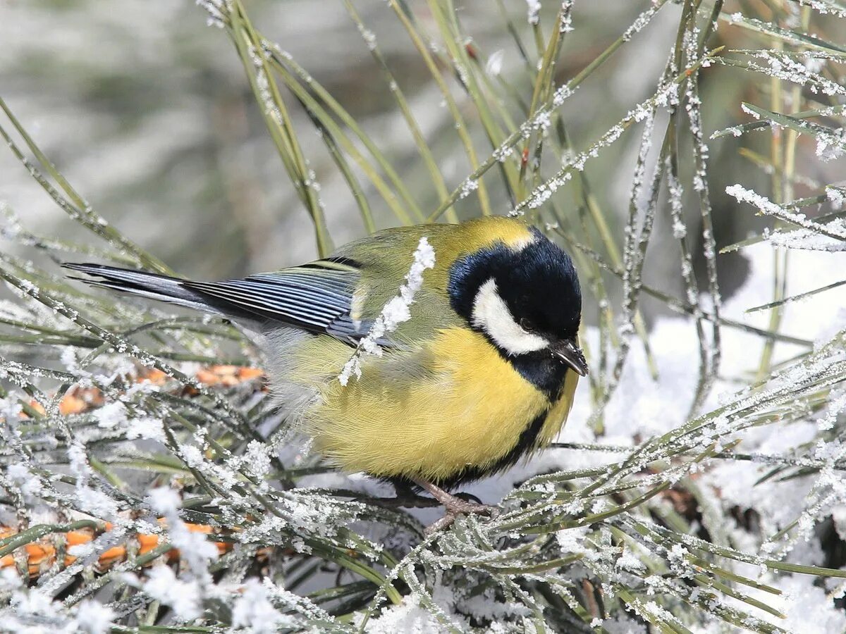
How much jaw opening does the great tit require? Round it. 6 centimetres
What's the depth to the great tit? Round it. 29 centimetres
